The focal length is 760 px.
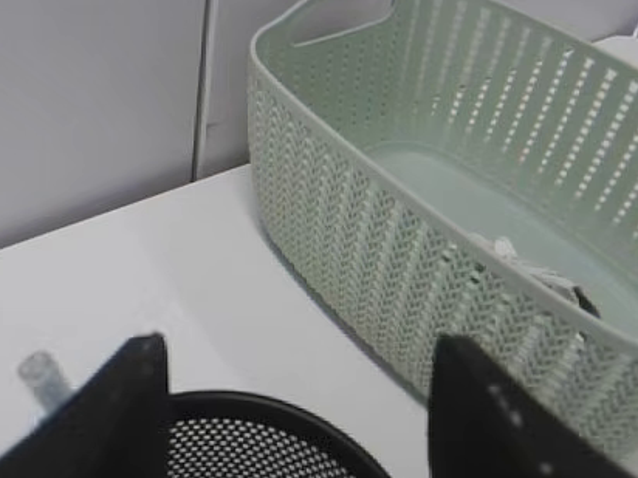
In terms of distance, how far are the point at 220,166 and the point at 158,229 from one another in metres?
0.06

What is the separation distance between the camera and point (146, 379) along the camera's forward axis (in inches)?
4.04

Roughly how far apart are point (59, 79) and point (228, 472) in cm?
17.8

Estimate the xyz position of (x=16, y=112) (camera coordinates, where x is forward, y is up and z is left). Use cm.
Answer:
(29.0, 4.9, 11.8)

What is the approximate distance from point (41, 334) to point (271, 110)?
124 mm

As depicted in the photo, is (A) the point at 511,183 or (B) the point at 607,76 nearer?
(B) the point at 607,76

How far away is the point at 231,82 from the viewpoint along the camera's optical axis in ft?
1.16

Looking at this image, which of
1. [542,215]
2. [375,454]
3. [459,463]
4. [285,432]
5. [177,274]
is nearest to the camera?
[459,463]

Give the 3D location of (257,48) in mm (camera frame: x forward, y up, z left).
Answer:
(305, 78, 25)

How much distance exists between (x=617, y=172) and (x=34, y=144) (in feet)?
0.84

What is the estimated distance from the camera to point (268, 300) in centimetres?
32.8

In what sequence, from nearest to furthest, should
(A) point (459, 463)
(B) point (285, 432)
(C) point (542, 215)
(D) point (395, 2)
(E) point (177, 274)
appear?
(A) point (459, 463) → (B) point (285, 432) → (E) point (177, 274) → (D) point (395, 2) → (C) point (542, 215)

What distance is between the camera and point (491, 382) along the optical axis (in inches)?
4.02

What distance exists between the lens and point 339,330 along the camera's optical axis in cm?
32.6

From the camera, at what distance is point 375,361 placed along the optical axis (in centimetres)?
31.8

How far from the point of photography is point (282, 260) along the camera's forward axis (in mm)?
348

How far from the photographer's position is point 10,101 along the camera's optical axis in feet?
0.94

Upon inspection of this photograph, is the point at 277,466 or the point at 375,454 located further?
the point at 375,454

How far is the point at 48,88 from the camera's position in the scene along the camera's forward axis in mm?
293

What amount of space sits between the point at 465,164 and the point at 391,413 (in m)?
0.16

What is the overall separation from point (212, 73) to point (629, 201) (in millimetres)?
199

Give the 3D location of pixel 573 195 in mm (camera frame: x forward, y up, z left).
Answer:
(377, 21, -123)

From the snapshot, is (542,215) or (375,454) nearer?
(375,454)
